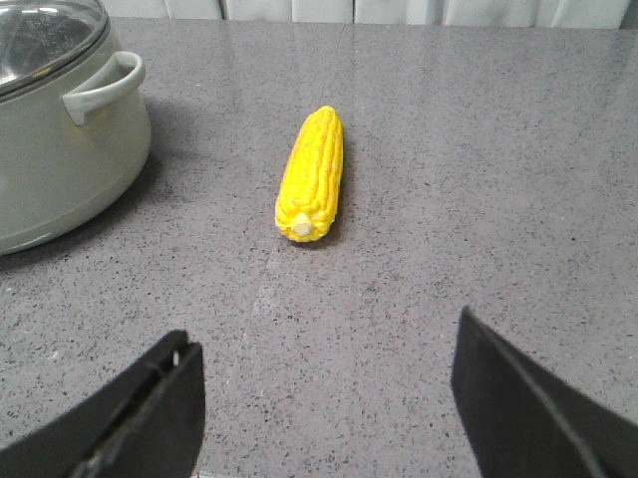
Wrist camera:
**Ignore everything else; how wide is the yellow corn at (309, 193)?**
around 4.4 cm

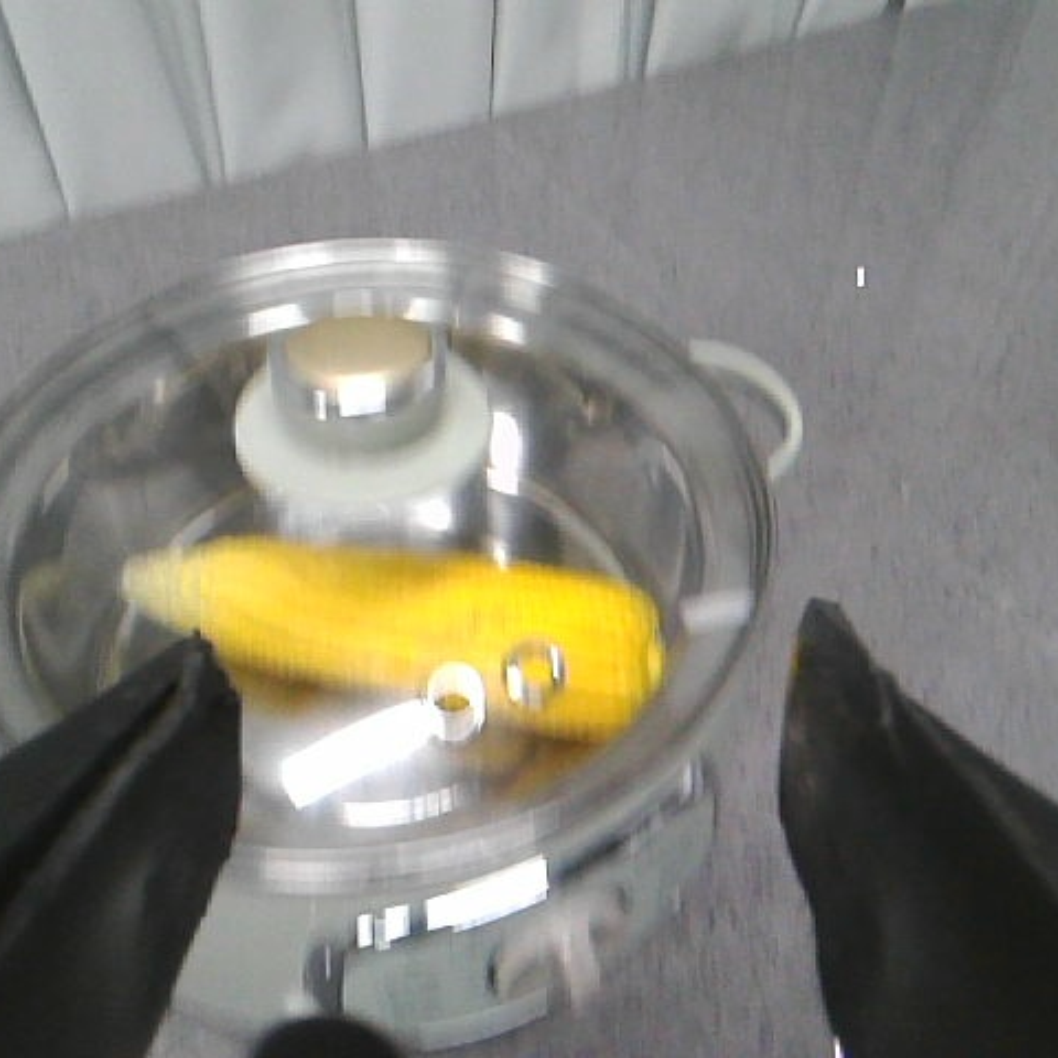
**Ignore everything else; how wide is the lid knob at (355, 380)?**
around 4.3 cm

